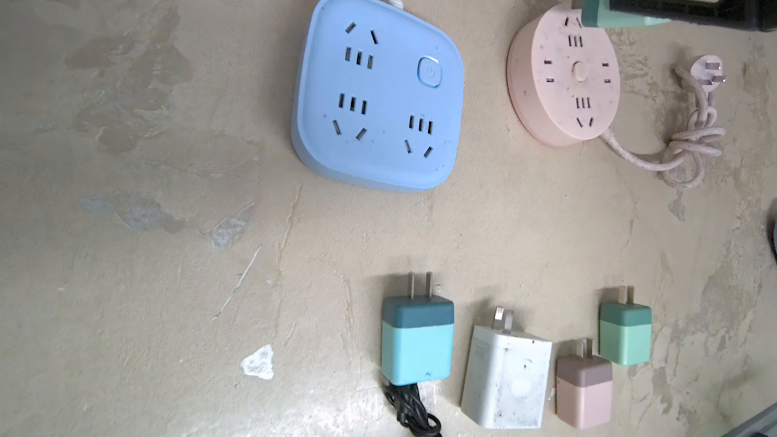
1. narrower than 2.1 in, the blue power strip at pixel (380, 77)? Answer yes or no.
no
2. narrower than 0.8 in, the mint green plug at pixel (625, 325)? Answer yes or no.
no
3. Report the point-to-point distance between the blue power strip at pixel (380, 77) and the mint green plug at pixel (625, 325). I need it in inches. Round it.
About 11 in apart.
